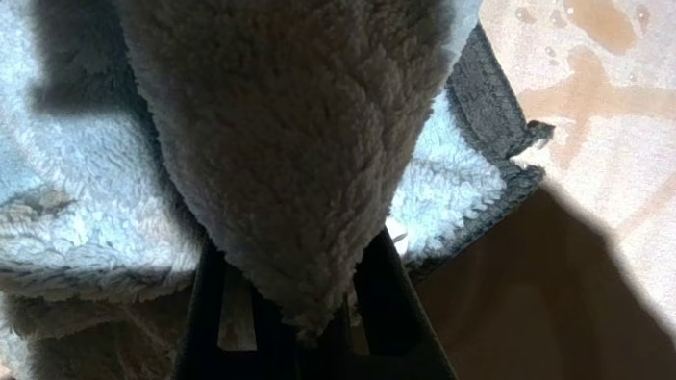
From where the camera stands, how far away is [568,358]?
0.166 metres

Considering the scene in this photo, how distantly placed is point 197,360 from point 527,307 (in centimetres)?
10.3

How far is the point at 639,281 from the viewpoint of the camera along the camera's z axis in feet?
0.539

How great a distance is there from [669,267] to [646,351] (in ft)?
0.071

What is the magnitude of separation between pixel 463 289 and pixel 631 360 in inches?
1.84

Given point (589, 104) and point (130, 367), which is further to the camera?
point (589, 104)

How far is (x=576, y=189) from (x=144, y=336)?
0.105 meters

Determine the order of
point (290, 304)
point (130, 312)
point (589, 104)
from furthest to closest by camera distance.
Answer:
point (589, 104) > point (130, 312) > point (290, 304)

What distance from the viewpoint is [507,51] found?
14.9cm

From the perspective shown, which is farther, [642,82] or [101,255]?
[642,82]

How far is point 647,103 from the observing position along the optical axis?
6.15 inches

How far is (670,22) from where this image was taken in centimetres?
15.3

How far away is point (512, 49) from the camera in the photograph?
0.149 m

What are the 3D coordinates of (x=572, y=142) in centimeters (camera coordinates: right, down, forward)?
(5.3, -1.1, 15.5)

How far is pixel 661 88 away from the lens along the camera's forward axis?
0.512 feet

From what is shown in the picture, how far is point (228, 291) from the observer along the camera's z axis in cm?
9.4

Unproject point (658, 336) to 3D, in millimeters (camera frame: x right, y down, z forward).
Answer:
(77, 36, 168)
